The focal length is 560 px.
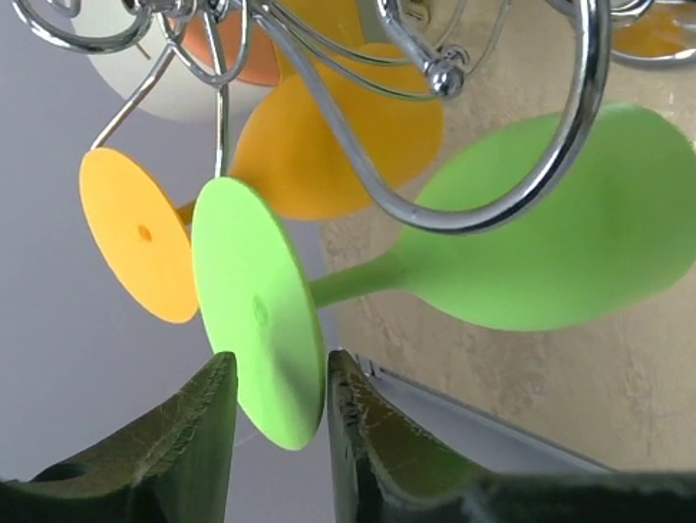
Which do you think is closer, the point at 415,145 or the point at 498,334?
the point at 415,145

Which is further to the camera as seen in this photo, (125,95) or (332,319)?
(332,319)

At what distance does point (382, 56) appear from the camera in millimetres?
287

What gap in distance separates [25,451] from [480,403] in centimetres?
49.0

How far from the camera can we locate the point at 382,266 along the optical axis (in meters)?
0.163

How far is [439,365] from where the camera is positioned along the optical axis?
0.645 metres

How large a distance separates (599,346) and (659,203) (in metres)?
0.347

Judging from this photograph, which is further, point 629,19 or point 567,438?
point 567,438

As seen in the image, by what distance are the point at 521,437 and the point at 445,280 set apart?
1.631 ft

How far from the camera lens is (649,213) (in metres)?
0.163

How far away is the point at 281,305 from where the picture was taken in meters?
0.139

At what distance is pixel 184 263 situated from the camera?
0.202 metres

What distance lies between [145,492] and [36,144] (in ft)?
1.860

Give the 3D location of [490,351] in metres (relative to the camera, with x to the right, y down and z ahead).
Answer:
(0.144, 0.092, 0.576)

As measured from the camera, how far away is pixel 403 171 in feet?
0.949

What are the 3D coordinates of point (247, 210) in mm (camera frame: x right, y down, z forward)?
(-26, -13, 141)

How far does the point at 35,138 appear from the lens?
0.531 m
